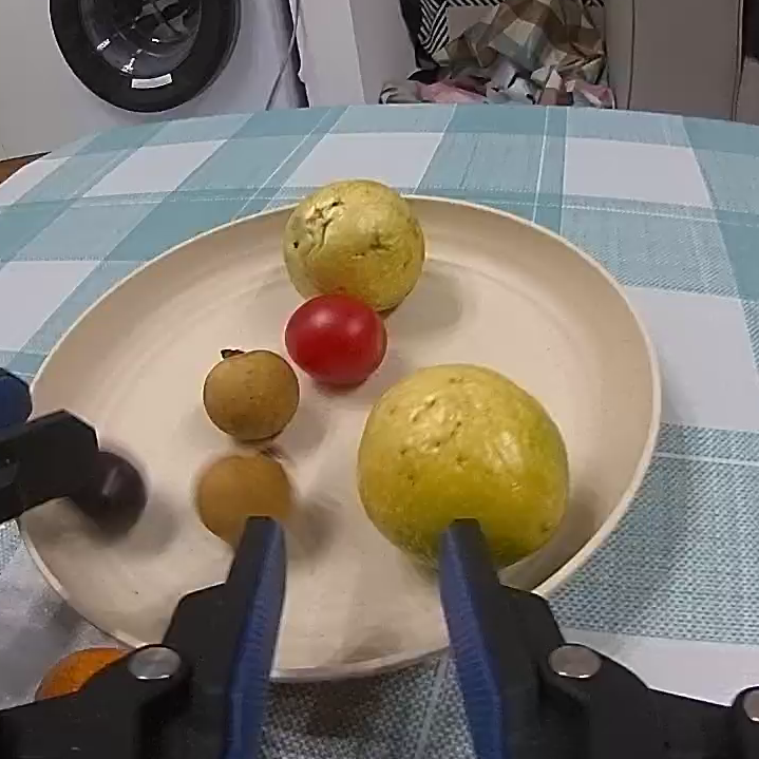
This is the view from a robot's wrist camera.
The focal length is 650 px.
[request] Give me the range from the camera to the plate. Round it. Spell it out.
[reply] Eighteen centimetres
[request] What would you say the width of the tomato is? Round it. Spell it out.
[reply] Three centimetres
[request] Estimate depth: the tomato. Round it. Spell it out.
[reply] Twenty centimetres
